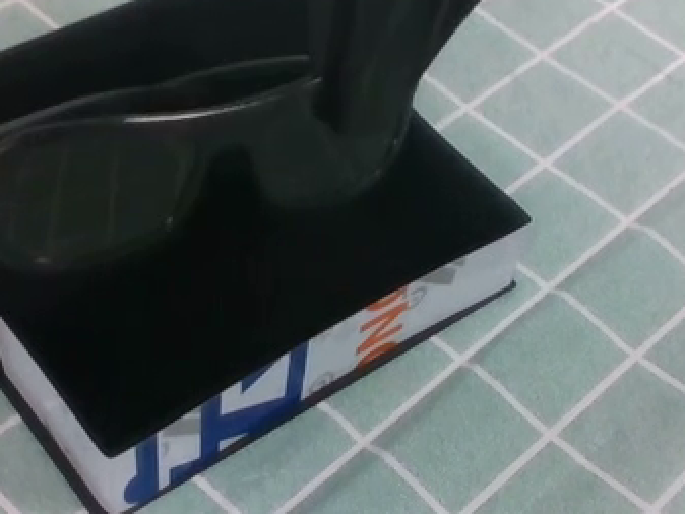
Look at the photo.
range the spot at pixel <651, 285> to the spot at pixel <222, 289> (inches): 6.5
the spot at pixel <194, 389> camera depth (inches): 13.2
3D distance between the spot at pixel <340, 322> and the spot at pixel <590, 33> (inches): 8.9
